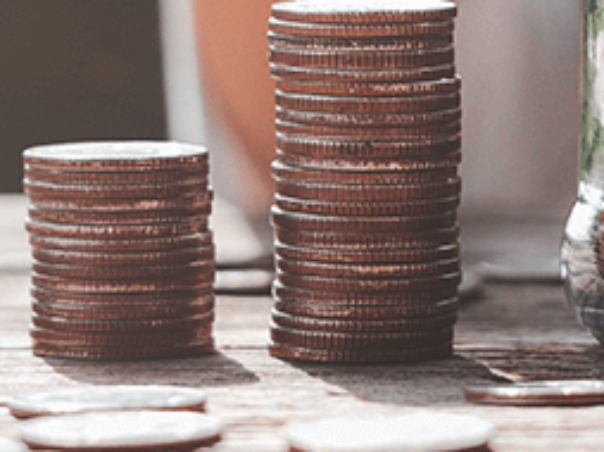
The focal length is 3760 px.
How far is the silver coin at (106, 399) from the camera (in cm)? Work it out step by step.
Edges: (6, 402), (206, 396)
True span ≈ 2.4 cm
Span in pixels = √((206 − 6)² + (402 − 396)²) = 200 px
Depth = focal length × true span / span in pixels = 3760 × 2.4 / 200 = 45.1 cm
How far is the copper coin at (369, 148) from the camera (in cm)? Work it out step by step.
Edges: (276, 149), (461, 149)
True span ≈ 2.3 cm
Span in pixels = 461 − 276 = 185 px
Depth = focal length × true span / span in pixels = 3760 × 2.3 / 185 = 46.7 cm
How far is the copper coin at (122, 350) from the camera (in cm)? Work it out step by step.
Edges: (33, 350), (213, 348)
True span ≈ 2.3 cm
Span in pixels = √((213 − 33)² + (350 − 348)²) = 180 px
Depth = focal length × true span / span in pixels = 3760 × 2.3 / 180 = 48.0 cm
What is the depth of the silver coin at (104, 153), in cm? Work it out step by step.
Edges: (23, 152), (209, 152)
True span ≈ 2.4 cm
Span in pixels = 209 − 23 = 186 px
Depth = focal length × true span / span in pixels = 3760 × 2.4 / 186 = 48.5 cm
